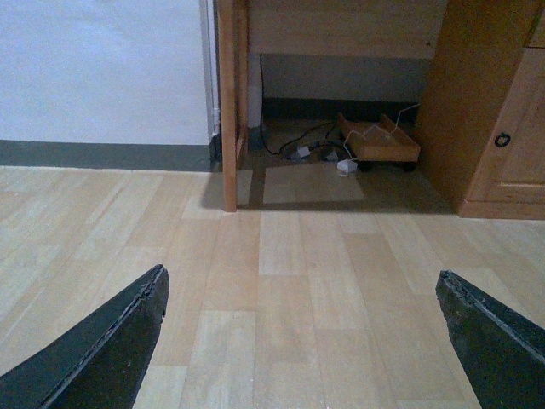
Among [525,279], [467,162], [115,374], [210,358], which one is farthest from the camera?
[467,162]

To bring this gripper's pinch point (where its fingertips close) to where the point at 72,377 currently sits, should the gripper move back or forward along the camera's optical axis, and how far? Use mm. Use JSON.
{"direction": "back", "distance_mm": 41}

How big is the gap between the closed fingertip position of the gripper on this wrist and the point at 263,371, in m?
0.601

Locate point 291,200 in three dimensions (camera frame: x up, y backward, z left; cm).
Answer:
(3.0, -117.8, -6.7)

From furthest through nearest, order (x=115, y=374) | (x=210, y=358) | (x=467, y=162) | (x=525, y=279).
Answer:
(x=467, y=162) > (x=525, y=279) > (x=210, y=358) > (x=115, y=374)

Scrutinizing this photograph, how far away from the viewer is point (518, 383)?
7.3 cm

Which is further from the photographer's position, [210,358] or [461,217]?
[461,217]

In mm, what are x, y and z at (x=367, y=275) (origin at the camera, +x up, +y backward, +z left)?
(-170, -872, -245)

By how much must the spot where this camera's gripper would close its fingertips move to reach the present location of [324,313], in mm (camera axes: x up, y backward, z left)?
(-211, -659, -107)

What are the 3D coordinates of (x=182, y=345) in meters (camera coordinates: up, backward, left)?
(-0.270, -0.672, 0.178)

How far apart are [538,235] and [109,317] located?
1346 mm

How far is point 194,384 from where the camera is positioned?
0.605 meters

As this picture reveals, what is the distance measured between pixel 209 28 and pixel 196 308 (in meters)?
0.871

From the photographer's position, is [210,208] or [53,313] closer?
[53,313]

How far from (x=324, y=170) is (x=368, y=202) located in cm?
27.1

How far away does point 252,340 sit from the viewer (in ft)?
2.268

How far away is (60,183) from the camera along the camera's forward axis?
3.943ft

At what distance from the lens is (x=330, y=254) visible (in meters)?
0.942

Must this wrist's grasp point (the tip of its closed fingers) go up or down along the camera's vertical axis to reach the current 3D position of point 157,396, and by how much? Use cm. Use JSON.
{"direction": "down", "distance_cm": 30.2}

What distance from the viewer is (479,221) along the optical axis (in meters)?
1.128

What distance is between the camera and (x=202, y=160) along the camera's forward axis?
131.0 centimetres

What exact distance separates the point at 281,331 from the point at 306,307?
3.50 inches

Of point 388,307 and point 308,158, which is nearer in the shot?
point 388,307

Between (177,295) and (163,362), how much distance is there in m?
0.176

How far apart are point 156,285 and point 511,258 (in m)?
1.136

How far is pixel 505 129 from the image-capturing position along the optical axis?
98.7 cm

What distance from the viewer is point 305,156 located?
1.499 metres
